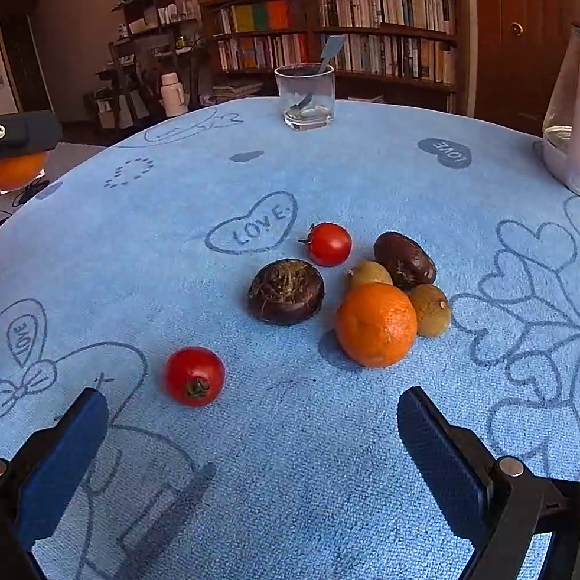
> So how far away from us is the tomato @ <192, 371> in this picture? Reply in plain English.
In this image, the depth of the tomato @ <192, 371> is roughly 15.7 cm.
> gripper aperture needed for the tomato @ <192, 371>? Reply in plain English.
The physical width of the tomato @ <192, 371> comes out to 2.8 cm.
